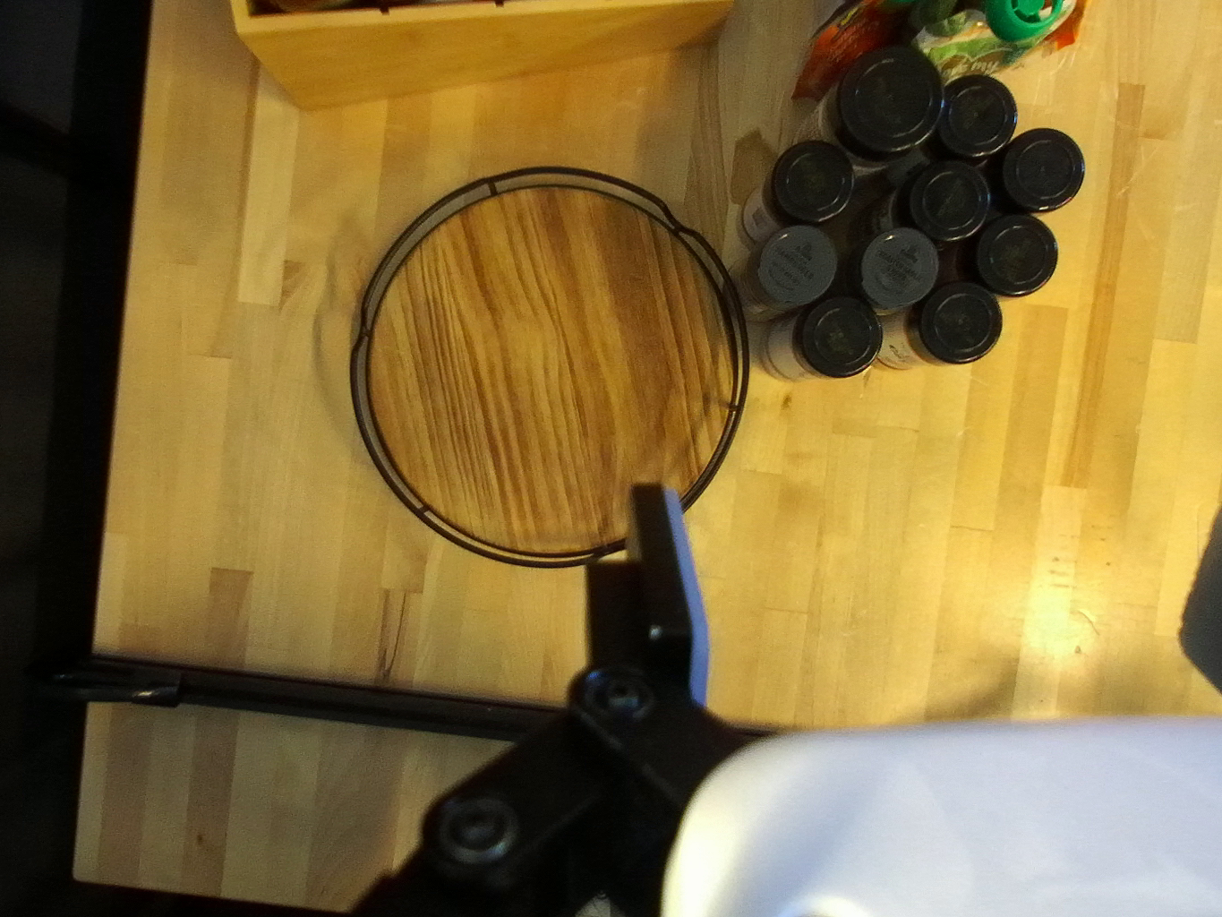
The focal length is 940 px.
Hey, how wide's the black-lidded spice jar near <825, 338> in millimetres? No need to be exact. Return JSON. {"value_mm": 39}
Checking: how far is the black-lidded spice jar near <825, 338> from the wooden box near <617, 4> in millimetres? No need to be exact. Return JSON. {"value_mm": 217}
